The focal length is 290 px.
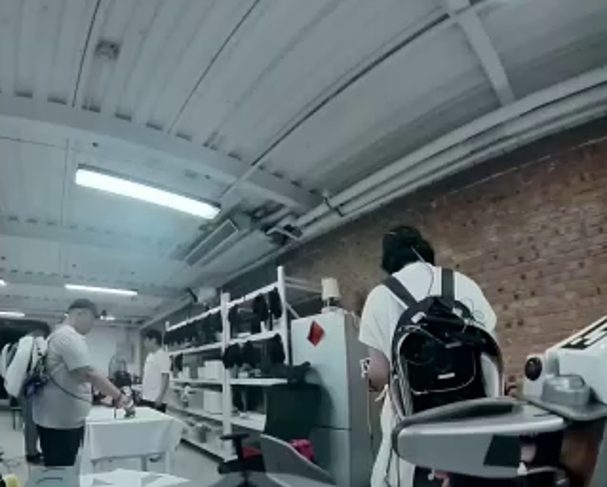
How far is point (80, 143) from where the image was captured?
1.960m

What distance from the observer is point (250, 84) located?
6.347ft

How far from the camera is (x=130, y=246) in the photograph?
340.2 cm

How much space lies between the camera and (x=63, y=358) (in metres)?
1.320

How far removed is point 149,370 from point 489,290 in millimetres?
3497

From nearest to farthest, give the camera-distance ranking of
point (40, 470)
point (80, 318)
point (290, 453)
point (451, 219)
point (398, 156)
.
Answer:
point (40, 470), point (290, 453), point (80, 318), point (451, 219), point (398, 156)

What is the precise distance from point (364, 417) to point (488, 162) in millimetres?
2160

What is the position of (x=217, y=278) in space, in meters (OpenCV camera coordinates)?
(-1.357, 0.526, 4.435)

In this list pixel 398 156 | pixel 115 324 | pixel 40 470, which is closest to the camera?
pixel 40 470

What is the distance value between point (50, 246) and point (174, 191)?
2.604 meters

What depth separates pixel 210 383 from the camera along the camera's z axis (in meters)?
2.884

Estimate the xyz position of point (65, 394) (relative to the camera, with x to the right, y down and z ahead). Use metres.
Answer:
(-1.516, 0.882, 1.245)

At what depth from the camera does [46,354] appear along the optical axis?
4.211ft

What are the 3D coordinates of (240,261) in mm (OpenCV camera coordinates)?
(-852, 228, 3899)

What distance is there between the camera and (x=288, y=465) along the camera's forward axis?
908 mm

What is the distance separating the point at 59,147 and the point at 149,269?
2920mm

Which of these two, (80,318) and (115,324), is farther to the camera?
(115,324)

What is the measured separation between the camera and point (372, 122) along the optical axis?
2.379 meters

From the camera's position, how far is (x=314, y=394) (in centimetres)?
182.2

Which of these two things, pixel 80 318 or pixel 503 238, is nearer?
pixel 80 318

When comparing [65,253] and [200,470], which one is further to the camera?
[65,253]

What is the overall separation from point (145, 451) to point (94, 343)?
13.835 ft

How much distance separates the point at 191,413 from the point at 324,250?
2.838 metres
